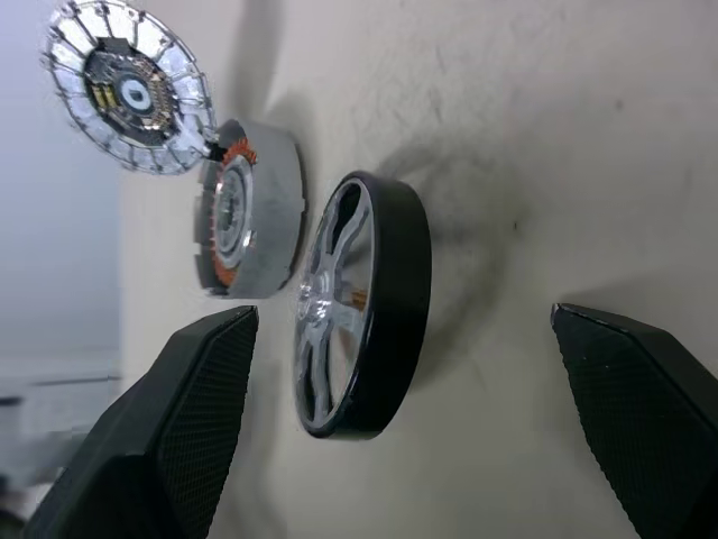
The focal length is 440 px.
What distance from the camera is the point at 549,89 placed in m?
0.11

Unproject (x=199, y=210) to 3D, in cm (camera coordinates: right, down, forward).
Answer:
(-9.3, -3.6, 26.3)

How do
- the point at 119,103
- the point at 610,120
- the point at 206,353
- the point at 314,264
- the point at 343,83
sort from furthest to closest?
the point at 119,103 > the point at 343,83 > the point at 314,264 > the point at 610,120 > the point at 206,353

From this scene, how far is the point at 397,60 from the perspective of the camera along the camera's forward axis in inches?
6.39

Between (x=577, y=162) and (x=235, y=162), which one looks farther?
(x=235, y=162)

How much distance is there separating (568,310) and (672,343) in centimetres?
2.4

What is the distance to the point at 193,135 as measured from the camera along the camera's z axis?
0.821 ft

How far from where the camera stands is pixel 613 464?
79 mm

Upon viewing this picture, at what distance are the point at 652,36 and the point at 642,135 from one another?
21 millimetres

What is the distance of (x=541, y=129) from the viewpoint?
112 mm

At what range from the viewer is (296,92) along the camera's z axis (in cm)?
23.0

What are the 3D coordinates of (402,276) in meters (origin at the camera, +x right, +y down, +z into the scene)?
(0.011, 0.001, 0.103)

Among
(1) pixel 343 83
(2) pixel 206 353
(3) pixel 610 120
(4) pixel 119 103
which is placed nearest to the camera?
(2) pixel 206 353

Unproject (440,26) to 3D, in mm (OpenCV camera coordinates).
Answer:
(28, -81, 145)

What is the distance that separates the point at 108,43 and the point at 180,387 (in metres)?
0.23

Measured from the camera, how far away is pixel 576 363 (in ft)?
0.29

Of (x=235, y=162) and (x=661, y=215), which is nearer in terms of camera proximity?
(x=661, y=215)

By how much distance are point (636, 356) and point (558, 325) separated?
28 mm

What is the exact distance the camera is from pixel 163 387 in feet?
0.21

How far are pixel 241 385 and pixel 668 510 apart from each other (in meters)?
0.08

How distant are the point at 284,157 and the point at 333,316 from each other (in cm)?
10.1

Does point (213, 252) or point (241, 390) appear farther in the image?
point (213, 252)

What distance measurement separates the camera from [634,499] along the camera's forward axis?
74mm
